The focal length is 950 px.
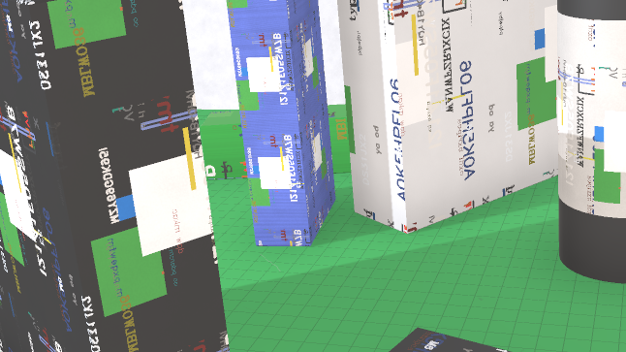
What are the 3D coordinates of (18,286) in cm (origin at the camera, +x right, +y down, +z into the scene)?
(-14.0, 5.2, 45.3)

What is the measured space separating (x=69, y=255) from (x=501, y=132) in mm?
370

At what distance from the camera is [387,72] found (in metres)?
0.600

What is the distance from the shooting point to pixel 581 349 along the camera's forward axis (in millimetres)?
473

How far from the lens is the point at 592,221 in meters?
0.532

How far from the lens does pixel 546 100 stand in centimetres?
67.9

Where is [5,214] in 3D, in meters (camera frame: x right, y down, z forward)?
(-0.141, 0.018, 0.438)

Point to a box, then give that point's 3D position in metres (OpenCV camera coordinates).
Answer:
(281, 91), at (-0.020, -0.053, 0.591)

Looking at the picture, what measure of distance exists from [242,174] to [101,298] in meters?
0.392

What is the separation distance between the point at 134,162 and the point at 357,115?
28.8 centimetres

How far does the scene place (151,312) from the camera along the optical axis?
391 mm

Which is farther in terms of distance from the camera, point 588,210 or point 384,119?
point 384,119

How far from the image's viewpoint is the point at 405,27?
0.588m

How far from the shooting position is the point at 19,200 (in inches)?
16.18

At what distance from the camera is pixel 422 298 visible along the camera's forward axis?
0.541 metres

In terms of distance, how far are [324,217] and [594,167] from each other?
207 mm
